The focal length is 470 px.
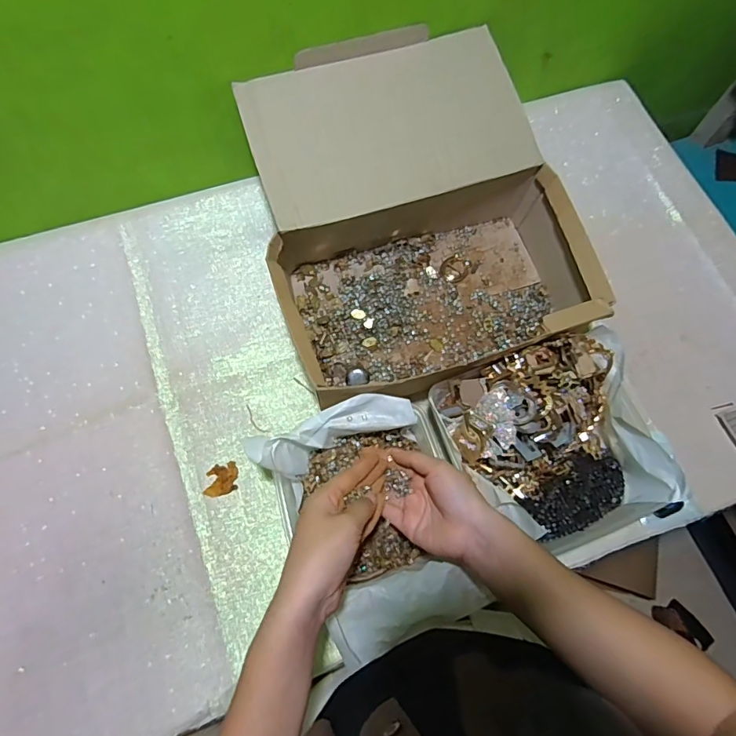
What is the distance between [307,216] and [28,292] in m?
0.37

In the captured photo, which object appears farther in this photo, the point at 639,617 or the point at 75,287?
the point at 75,287

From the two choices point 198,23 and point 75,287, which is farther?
point 75,287

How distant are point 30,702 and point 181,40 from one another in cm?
65.5

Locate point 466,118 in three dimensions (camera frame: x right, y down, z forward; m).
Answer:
(0.113, -0.287, 0.541)

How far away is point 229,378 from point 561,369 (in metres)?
0.37

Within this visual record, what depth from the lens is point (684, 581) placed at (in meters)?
1.17

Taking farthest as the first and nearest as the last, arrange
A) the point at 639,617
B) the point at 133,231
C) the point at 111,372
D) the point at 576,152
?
the point at 576,152
the point at 133,231
the point at 111,372
the point at 639,617

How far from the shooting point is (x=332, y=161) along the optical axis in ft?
1.74

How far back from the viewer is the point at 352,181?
529 millimetres

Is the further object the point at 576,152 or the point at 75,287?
the point at 576,152

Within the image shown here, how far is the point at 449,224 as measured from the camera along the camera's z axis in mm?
623

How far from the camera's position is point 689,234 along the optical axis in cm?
62.4

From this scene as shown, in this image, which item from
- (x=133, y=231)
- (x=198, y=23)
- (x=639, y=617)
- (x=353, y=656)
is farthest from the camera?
(x=133, y=231)

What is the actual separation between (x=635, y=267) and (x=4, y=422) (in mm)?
816

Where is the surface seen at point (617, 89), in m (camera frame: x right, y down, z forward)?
(0.367, -0.409, 0.690)

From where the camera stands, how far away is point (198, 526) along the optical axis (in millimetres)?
501

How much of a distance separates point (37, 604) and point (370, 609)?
1.124 ft

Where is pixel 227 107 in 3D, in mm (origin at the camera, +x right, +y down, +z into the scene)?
(-164, -302, 547)

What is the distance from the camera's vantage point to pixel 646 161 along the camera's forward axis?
0.66m

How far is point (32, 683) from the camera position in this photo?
0.45m

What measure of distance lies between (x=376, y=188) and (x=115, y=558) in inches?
19.11

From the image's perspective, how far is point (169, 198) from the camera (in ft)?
2.09
